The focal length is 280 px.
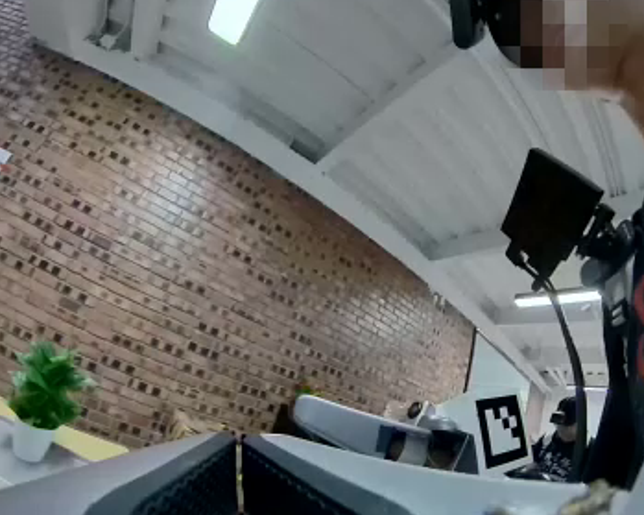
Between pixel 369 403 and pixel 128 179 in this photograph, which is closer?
pixel 128 179

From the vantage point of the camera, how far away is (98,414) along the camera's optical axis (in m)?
0.994

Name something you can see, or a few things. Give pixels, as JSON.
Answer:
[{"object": "potted flower", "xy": [41, 403]}]

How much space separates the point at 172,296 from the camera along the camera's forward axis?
1.344m

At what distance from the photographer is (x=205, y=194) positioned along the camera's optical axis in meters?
1.547

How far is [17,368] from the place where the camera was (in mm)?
773

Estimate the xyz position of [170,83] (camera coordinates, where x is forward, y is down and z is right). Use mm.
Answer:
(1472, -1131, -897)

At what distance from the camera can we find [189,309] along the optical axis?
139.5 cm

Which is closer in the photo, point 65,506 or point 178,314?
point 65,506

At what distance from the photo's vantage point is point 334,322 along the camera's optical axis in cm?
201.1

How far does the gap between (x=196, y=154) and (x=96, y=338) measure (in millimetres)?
1196

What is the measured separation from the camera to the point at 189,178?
1.494 metres

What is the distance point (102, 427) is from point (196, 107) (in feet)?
6.433

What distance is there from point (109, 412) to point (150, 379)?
0.288m

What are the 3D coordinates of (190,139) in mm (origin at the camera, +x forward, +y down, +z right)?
(1530, -743, -767)

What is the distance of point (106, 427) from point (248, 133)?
1974mm

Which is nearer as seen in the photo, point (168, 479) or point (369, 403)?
point (168, 479)

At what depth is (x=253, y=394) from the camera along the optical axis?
1.560m
